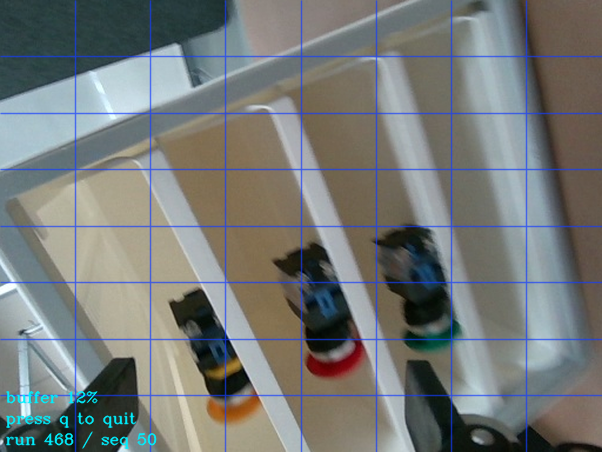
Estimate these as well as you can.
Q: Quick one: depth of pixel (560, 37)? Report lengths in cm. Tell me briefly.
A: 24.9 cm, roughly.
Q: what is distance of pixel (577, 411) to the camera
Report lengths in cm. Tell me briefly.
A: Roughly 37.6 cm from the viewpoint.
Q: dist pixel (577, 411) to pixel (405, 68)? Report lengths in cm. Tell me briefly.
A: 31.9 cm
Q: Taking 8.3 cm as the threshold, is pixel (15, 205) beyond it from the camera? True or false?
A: True
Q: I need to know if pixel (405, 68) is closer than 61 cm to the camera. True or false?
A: True
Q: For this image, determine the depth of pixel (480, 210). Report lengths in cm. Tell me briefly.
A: That's 33.5 cm.
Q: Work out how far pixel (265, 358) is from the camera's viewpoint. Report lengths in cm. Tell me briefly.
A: Around 23.9 cm.
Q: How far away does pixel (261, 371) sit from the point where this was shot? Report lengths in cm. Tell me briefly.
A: 24.0 cm, roughly.
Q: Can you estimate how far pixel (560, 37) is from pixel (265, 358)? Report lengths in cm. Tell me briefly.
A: Around 23.9 cm.
